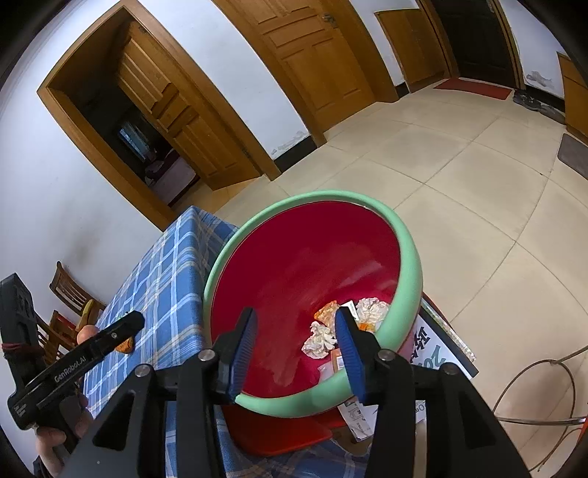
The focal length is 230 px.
> Does the gap between the lens and the spot at column 177, row 161 exceed 7 m?
(a) No
(b) Yes
(a)
> How distant is the spot at column 374, row 149 from the spot at column 188, row 425?
(a) 0.21 m
(b) 1.48 m
(c) 0.41 m
(d) 0.78 m
(b)
> I need the actual distance from the spot at column 187, row 186 to the spot at column 307, row 112, not the on-screen one.
(a) 3.63 m
(b) 2.38 m
(b)
